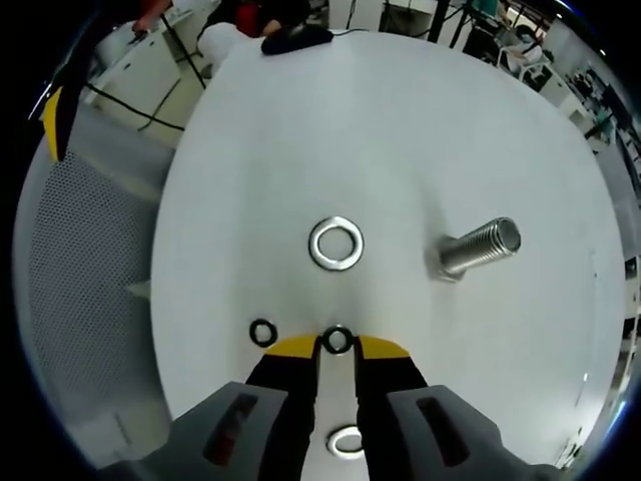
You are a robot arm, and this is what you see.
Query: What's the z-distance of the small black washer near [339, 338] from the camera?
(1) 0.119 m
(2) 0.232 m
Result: 1
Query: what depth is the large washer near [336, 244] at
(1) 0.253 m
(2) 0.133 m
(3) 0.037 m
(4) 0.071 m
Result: 2
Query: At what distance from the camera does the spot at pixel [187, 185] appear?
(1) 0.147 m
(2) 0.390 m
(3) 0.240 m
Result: 1
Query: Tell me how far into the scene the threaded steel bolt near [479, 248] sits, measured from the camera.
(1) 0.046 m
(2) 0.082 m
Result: 2
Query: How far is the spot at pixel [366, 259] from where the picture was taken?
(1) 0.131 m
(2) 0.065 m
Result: 1
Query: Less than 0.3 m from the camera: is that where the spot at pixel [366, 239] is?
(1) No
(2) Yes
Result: 2
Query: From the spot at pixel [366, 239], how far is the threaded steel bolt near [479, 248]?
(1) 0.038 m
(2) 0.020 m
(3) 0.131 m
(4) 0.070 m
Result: 4
